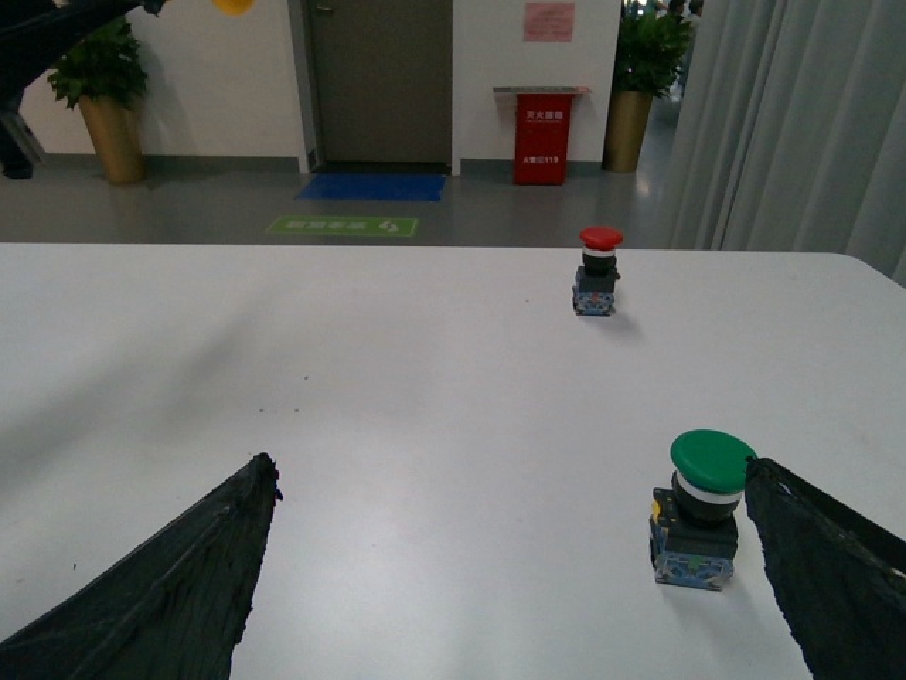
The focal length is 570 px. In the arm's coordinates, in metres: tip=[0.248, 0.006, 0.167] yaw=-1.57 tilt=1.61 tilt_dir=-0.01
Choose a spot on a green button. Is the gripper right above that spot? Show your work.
Green button: pixel (705, 509)
Going straight down, the gripper lands: below the picture
Gap right in the picture ≈ 0.096 m
Gap up in the picture ≈ 0.101 m
Picture right, in the arm's axes = (cos(yaw), sin(yaw)) = (cos(-1.57), sin(-1.57)) = (0.001, -1.000)
Picture up, in the arm's axes = (-sin(yaw), cos(yaw)) = (1.000, 0.001)
Move = gap right × picture right + gap up × picture up = 0.096 × (0.001, -1.000) + 0.101 × (1.000, 0.001) = (0.101, -0.096) m
Goal = tip + move = (0.248, 0.006) + (0.101, -0.096) = (0.349, -0.090) m
Length of the move = √(0.101² + (-0.096)²) = 0.139 m
Lined up (within 0.02 m)? 0.139 ≥ 0.02, so no
